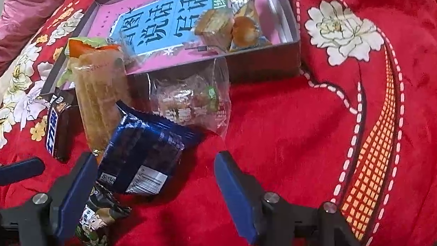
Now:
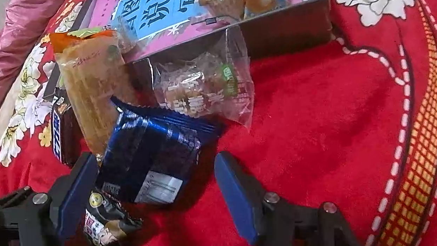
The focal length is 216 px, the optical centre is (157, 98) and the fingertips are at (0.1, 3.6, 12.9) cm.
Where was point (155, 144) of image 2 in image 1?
[149, 143]
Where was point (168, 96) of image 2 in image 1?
[161, 106]
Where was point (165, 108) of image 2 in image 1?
[159, 115]
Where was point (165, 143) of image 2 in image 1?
[158, 143]
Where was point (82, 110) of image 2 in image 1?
[87, 110]
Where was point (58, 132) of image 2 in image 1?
[54, 128]
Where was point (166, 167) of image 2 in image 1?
[155, 163]
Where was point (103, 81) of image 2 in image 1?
[109, 87]
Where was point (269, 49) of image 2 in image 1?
[247, 76]
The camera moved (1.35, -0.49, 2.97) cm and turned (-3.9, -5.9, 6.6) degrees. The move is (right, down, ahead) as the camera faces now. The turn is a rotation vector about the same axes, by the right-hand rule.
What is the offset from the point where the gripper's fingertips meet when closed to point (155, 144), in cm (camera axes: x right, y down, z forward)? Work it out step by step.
In image 1: (149, 143)
Lens distortion: small
With the camera's turn undone = (149, 143) rotated by (3.9, 5.9, -6.6) degrees = (176, 127)
Parallax in x = 176 - 155 = 21 px
Pixels from centre = 176 - 157 = 19 px
Depth = (focal length × move right - pixels from centre × move ahead) / parallax = (216 × 1.35 - 19 × 2.97) / 21 = (291.6 - 56.43) / 21 = 235.17 / 21 = 11.2 cm
Right of the camera = (x - centre x) × depth / focal length = (155 - 157) × 11.2 / 216 = -0.1 cm
Down from the camera = (y - centre y) × depth / focal length = (144 - 98) × 11.2 / 216 = 2.4 cm
Offset = (right, down, depth) - fingertips = (-0.1, 2.4, 11.2) - (0.1, 3.6, 12.9) = (-0.2, -1.2, -1.7) cm
Would the fingertips close on that exact spot? maybe
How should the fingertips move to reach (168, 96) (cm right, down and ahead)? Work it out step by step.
In image 1: (161, 106)
Lens distortion: too large to triangulate
Depth by eye ≈ 13.0 cm
Right of the camera = (x - centre x) × depth / focal length = (168 - 157) × 13.0 / 216 = 0.7 cm
Down from the camera = (y - centre y) × depth / focal length = (96 - 98) × 13.0 / 216 = -0.1 cm
Offset = (right, down, depth) - fingertips = (0.7, -0.1, 13.0) - (0.1, 3.6, 12.9) = (0.6, -3.7, 0.1) cm
Would the fingertips close on that exact spot? no
